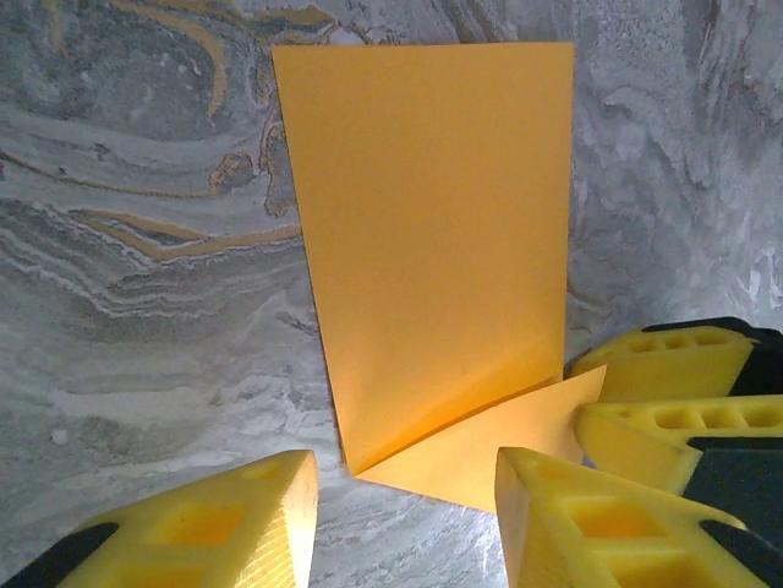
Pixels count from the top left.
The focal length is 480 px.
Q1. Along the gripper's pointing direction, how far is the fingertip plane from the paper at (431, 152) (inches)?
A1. Approx. 2.3 inches.

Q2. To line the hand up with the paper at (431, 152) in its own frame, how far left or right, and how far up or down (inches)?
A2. 0.3 inches to the right, 2.0 inches up.

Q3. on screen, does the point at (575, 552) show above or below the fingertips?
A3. Below.

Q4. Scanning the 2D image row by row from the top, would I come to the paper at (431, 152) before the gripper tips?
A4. Yes.

